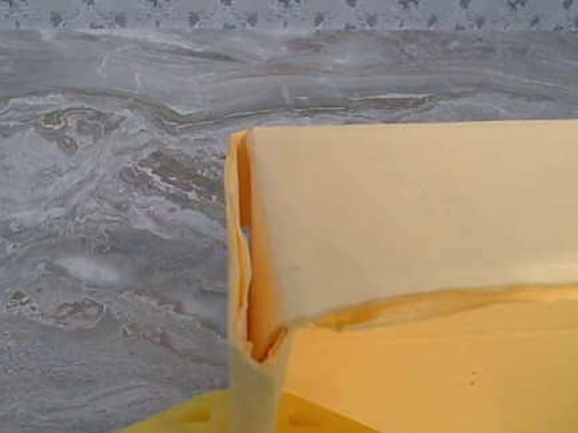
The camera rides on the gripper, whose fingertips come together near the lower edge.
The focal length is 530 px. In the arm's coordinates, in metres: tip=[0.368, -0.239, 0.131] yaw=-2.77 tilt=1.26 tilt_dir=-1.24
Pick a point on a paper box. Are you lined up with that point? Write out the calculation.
Paper box: pixel (452, 285)
Spot straight below the gripper: (249, 425)
Gap right in the image: about 0.015 m
Gap up in the image: about -0.008 m (as if seen from straight overhead; perspective puts the point's pixel above the landing spot)
Image right, in the arm's axes = (cos(yaw), sin(yaw)) = (cos(-2.77), sin(-2.77)) = (-0.932, -0.363)
Image up, in the arm's axes = (-sin(yaw), cos(yaw)) = (0.363, -0.932)
Move = gap right * image right + gap up * image up = 0.015 * (-0.932, -0.363) + (-0.008) * (0.363, -0.932) = (-0.017, 0.002) m
Target = tip + move = (0.368, -0.239) + (-0.017, 0.002) = (0.351, -0.237) m
Distance to move = sqrt((-0.017)^2 + 0.002^2) = 0.017 m
Lined up (within 0.02 m)? 0.017 < 0.02, so yes
